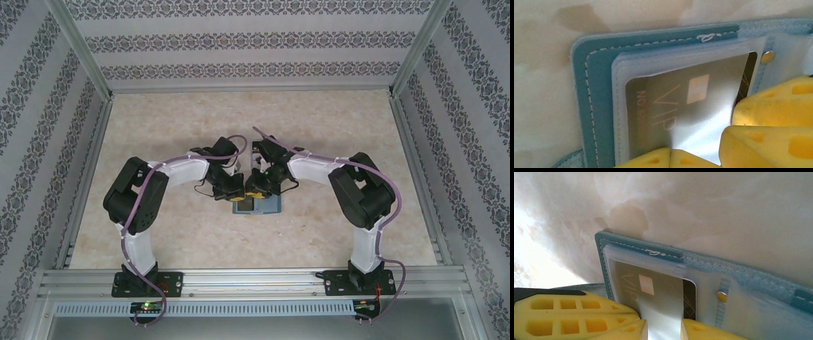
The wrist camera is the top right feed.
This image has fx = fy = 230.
- Distance and direction, both horizontal and vertical, from the gripper's aim to the pale grey credit card at pixel (683, 103), in centimeters?
- 0.5 cm to the right / 2.5 cm up.
- does the gripper need to shift right to line up with the brass snap at pixel (768, 56)
- Yes.
- Where is the brass snap at pixel (768, 56) vertically relative to where my hand is pointing, in the wrist camera image, in centimeters?
- 3.6 cm up.
